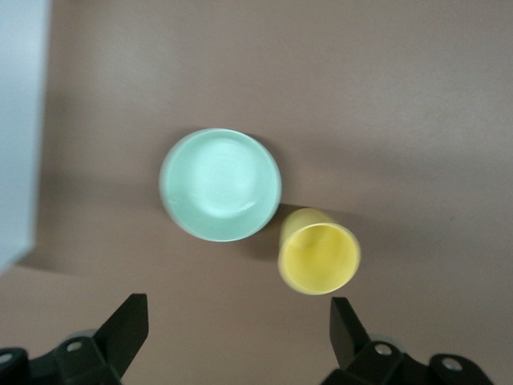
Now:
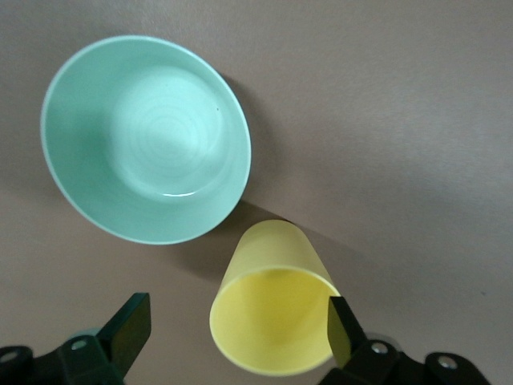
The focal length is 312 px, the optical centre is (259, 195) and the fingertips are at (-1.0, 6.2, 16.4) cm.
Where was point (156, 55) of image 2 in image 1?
[209, 136]
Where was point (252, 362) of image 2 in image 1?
[314, 288]
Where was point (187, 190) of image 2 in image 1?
[242, 206]
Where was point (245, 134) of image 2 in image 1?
[268, 162]
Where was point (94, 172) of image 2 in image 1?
[190, 210]
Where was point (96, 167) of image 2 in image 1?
[191, 207]
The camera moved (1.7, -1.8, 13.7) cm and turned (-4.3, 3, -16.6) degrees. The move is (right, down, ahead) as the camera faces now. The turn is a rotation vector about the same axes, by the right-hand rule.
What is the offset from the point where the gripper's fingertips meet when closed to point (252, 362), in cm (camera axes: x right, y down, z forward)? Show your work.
Match in image 1: (314, 288)
Lens distortion: small
Corrected for the turn = (314, 288) rotated by (4.3, -3, 16.6) degrees = (272, 272)
Disparity in y = 272 − 362 = -90 px
Pixels from centre = 272 − 195 = 77 px
Depth = (focal length × move down − pixels from centre × move ahead) / disparity = (312 × (-1.8) − 77 × 13.7) / (-90) = (-561.6 − 1054.9) / (-90) = -1616.5 / (-90) = 18.0 cm
Right of the camera = (x − centre x) × depth / focal length = (252 − 259) × 18.0 / 312 = -0.4 cm
Down from the camera = (y − centre y) × depth / focal length = (362 − 195) × 18.0 / 312 = 9.6 cm
Offset = (right, down, depth) − fingertips = (-0.4, 9.6, 18.0) − (-1.0, 6.2, 16.4) = (0.6, 3.4, 1.6) cm
Between the fingers? no
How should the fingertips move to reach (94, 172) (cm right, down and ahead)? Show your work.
Match in image 1: (190, 210)
Lens distortion: small
Corrected for the turn = (190, 210) rotated by (4.3, -3, 16.6) degrees = (175, 164)
Disparity in x = 175 − 94 = 81 px
Pixels from centre = 175 − 259 = -84 px
Depth = (focal length × move right − pixels from centre × move ahead) / disparity = (312 × 1.7 − (-84) × 13.7) / 81 = (530.4 − (-1150.8)) / 81 = 1681.2 / 81 = 20.8 cm
Right of the camera = (x − centre x) × depth / focal length = (94 − 259) × 20.8 / 312 = -11.0 cm
Down from the camera = (y − centre y) × depth / focal length = (172 − 195) × 20.8 / 312 = -1.5 cm
Offset = (right, down, depth) − fingertips = (-11.0, -1.5, 20.8) − (-1.0, 6.2, 16.4) = (-10.0, -7.7, 4.4) cm
Between the fingers? no
